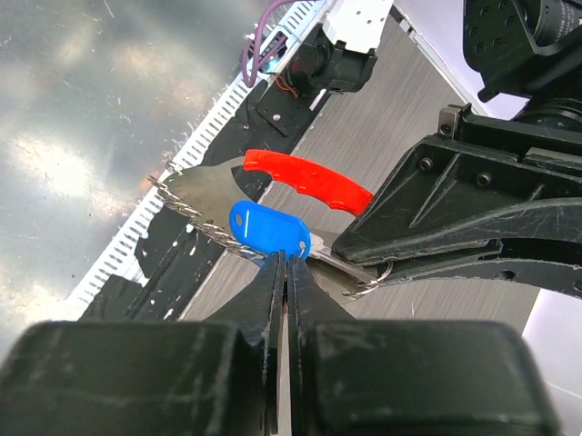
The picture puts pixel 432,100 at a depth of 71 cm.
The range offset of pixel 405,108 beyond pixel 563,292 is 51 cm.
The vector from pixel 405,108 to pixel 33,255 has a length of 64 cm.
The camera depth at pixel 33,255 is 44 cm.
